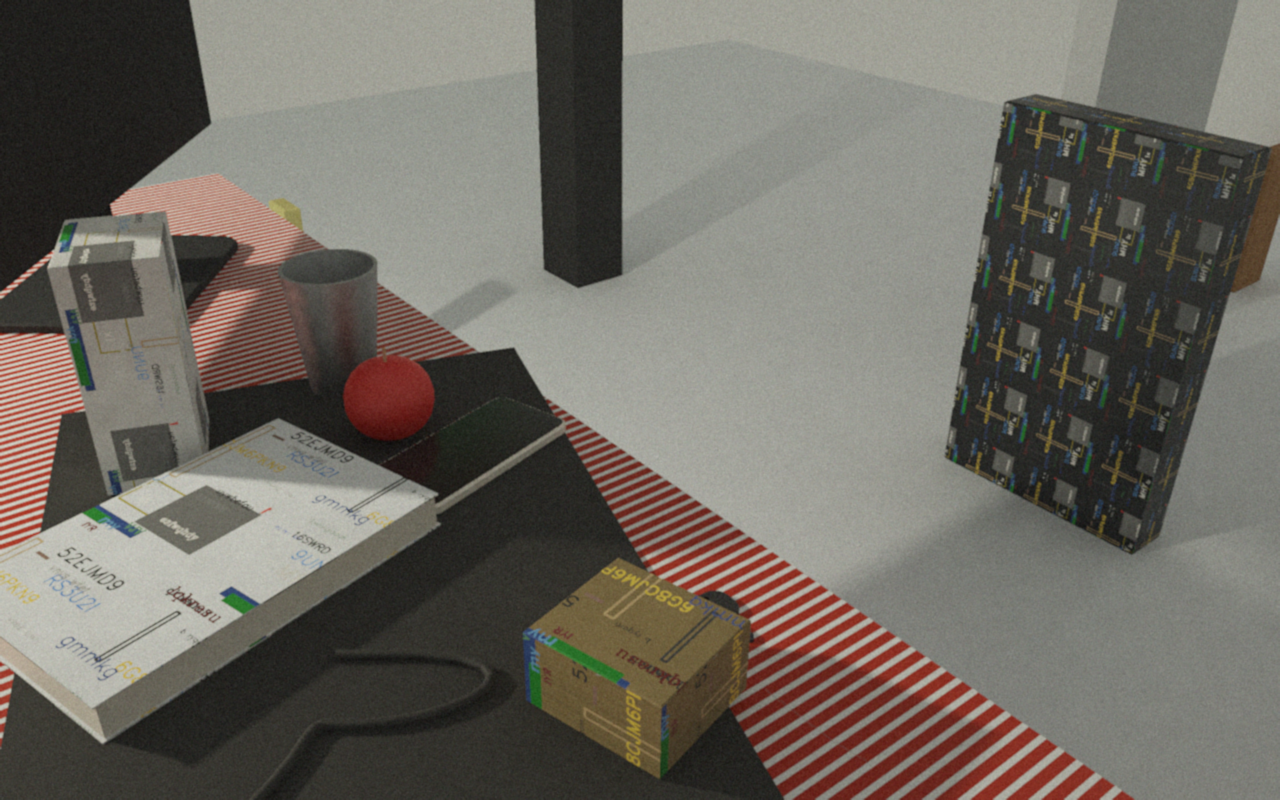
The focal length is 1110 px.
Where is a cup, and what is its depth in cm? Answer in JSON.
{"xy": [332, 313], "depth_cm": 81.5}
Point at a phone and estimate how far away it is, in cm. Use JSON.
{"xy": [475, 449], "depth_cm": 77.9}
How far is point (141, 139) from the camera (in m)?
1.087
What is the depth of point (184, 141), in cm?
119.3
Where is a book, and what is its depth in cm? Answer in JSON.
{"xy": [196, 570], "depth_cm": 63.0}
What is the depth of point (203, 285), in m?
1.038
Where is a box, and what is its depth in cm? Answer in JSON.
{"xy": [637, 664], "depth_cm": 53.3}
